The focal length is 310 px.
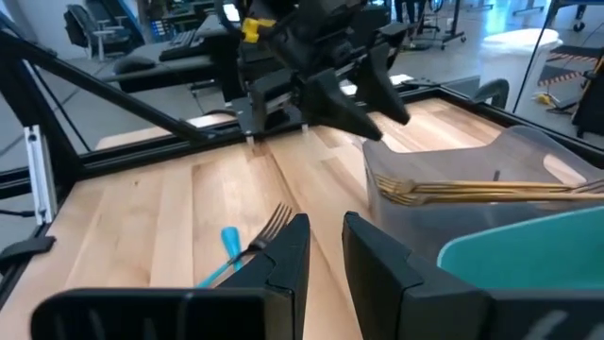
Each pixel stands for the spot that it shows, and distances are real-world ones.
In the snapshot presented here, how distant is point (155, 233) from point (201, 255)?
84 millimetres

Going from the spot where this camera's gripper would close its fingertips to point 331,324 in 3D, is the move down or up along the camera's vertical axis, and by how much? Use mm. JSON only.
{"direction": "down", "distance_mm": 114}

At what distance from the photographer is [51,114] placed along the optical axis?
474 millimetres

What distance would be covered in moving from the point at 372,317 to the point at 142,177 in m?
0.523

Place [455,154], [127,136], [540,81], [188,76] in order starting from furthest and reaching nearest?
[540,81] → [188,76] → [127,136] → [455,154]

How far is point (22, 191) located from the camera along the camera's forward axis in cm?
50.5

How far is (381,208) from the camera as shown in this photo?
0.282 meters

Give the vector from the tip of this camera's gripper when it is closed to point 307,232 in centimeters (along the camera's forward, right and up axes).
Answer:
(-1.9, -0.8, 0.1)

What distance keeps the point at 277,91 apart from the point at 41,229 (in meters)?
0.410

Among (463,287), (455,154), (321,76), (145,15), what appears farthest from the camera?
(145,15)

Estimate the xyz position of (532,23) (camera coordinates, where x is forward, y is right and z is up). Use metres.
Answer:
(4.336, 3.329, 2.126)

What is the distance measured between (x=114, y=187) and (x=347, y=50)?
1.415 feet

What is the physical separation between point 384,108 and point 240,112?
0.413 meters

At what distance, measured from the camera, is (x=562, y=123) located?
6.967 ft

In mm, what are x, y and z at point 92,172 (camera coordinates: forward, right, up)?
(532, -363, -1)

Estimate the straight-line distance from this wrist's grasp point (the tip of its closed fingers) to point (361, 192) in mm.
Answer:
317

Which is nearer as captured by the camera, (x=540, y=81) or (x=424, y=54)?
(x=540, y=81)

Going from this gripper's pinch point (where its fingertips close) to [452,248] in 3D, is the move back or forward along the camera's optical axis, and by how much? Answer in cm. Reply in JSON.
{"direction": "forward", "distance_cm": 11.6}

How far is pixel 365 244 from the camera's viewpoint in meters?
0.084

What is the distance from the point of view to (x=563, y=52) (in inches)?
133.64

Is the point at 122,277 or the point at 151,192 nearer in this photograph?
the point at 122,277

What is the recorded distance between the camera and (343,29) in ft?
0.934

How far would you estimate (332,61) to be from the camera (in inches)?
11.26

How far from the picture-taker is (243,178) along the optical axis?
478mm

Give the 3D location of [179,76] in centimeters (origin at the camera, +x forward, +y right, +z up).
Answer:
(95.0, -37.5, 29.5)

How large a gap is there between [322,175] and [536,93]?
2997 millimetres

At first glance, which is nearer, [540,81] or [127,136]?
[127,136]
